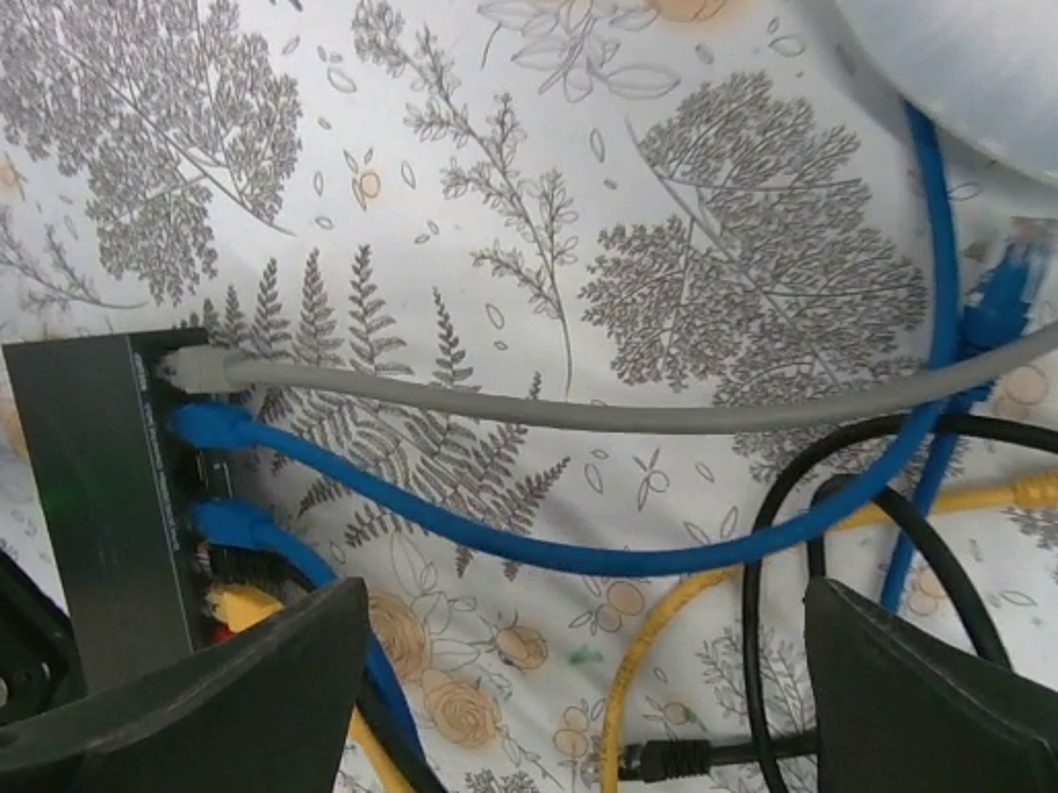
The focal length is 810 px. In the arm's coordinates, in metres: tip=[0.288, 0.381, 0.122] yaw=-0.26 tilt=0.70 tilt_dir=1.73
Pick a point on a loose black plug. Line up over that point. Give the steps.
Loose black plug: at (674, 763)
Where the gripper would land: (701, 476)
Error right in the image: about -0.005 m
Error up in the image: about -0.095 m
Image right, in the arm's axes = (cos(yaw), sin(yaw)) = (cos(-0.26), sin(-0.26)) = (0.966, -0.257)
Image up, in the arm's axes = (-sin(yaw), cos(yaw)) = (0.257, 0.966)
Move = error right * image right + error up * image up = -0.005 * (0.966, -0.257) + (-0.095) * (0.257, 0.966) = (-0.029, -0.090) m
New position = tip + move = (0.288, 0.381) + (-0.029, -0.090) = (0.259, 0.291) m
Length of the move = sqrt((-0.029)^2 + (-0.090)^2) = 0.095 m
Lined up before moving (within 0.02 m)? 0.095 >= 0.02, so no
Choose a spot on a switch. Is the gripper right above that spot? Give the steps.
Switch: at (106, 505)
Where the gripper would land: (701, 476)
Error right in the image: about -0.186 m
Error up in the image: about -0.013 m
Image right, in the arm's axes = (cos(yaw), sin(yaw)) = (cos(-0.26), sin(-0.26)) = (0.966, -0.257)
Image up, in the arm's axes = (-sin(yaw), cos(yaw)) = (0.257, 0.966)
Move = error right * image right + error up * image up = -0.186 * (0.966, -0.257) + (-0.013) * (0.257, 0.966) = (-0.183, 0.035) m
New position = tip + move = (0.288, 0.381) + (-0.183, 0.035) = (0.105, 0.416) m
Length of the move = sqrt((-0.183)^2 + 0.035^2) = 0.186 m
Lined up (within 0.02 m)? 0.186 >= 0.02, so no
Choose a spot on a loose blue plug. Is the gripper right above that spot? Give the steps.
Loose blue plug: at (1003, 297)
Where the gripper would land: (701, 476)
Error right in the image: about 0.074 m
Error up in the image: about 0.054 m
Image right, in the arm's axes = (cos(yaw), sin(yaw)) = (cos(-0.26), sin(-0.26)) = (0.966, -0.257)
Image up, in the arm's axes = (-sin(yaw), cos(yaw)) = (0.257, 0.966)
Move = error right * image right + error up * image up = 0.074 * (0.966, -0.257) + 0.054 * (0.257, 0.966) = (0.085, 0.033) m
New position = tip + move = (0.288, 0.381) + (0.085, 0.033) = (0.373, 0.414) m
Length of the move = sqrt(0.085^2 + 0.033^2) = 0.091 m
Lined up (within 0.02 m)? 0.091 >= 0.02, so no
